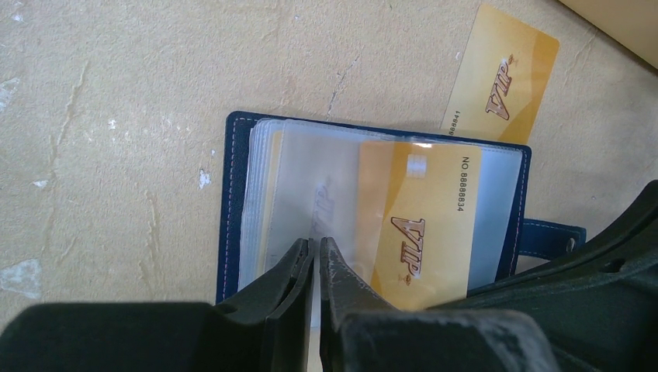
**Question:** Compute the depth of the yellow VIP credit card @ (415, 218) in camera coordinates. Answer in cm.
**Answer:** approx. 15.0 centimeters

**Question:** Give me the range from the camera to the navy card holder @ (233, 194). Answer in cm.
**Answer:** approx. 15.3 centimeters

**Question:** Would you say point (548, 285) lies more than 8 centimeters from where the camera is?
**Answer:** yes

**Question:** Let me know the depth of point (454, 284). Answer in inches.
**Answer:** approx. 6.0 inches

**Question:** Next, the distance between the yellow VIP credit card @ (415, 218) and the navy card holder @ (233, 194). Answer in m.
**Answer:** approx. 0.084 meters

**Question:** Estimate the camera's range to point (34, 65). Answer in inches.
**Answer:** approx. 5.2 inches

